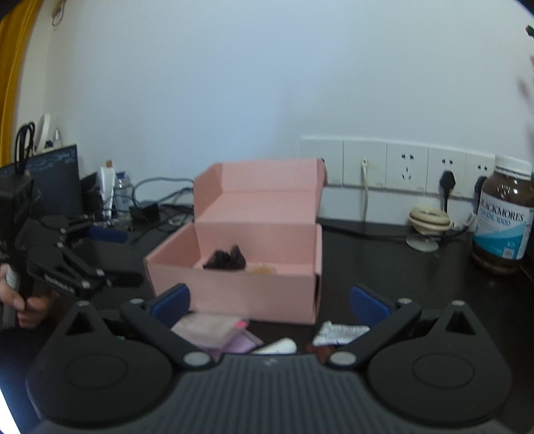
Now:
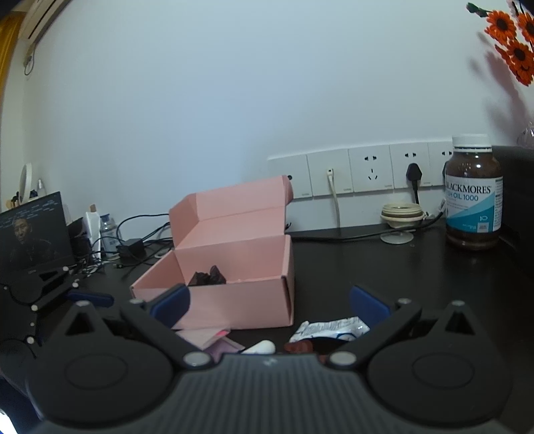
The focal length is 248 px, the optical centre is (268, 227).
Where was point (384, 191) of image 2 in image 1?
[415, 192]
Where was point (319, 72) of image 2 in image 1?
[368, 59]
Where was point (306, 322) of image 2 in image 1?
[329, 323]
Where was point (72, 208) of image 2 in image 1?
[87, 161]
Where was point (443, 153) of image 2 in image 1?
[479, 166]
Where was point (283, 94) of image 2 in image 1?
[327, 74]
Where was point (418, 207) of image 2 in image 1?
[446, 217]
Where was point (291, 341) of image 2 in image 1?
[315, 343]
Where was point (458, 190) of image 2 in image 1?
[493, 211]
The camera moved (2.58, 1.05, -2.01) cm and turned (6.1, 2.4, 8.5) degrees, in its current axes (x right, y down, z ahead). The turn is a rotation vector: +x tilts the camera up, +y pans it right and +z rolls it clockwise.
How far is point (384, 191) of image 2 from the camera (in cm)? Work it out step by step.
Match in image 1: (415, 192)
Lens distortion: too large to triangulate
Depth by eye ≈ 45.8 cm
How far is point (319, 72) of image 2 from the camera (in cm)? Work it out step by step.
Match in image 1: (368, 59)
Lens distortion: too large to triangulate
Depth by eye ≈ 43.2 cm
